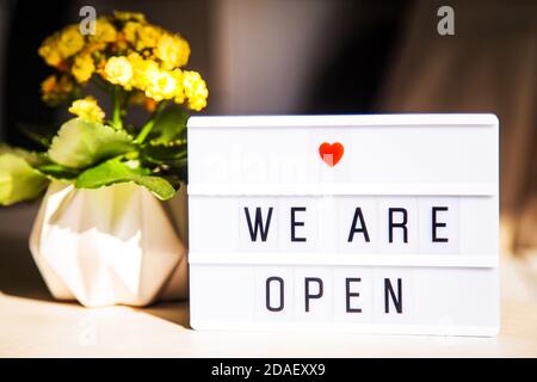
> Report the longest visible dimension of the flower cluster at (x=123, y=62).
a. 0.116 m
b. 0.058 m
a
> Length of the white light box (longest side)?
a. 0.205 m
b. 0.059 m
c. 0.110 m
a
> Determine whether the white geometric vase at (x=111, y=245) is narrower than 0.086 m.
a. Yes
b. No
b
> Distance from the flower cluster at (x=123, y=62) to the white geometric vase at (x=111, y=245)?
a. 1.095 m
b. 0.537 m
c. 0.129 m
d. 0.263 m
c
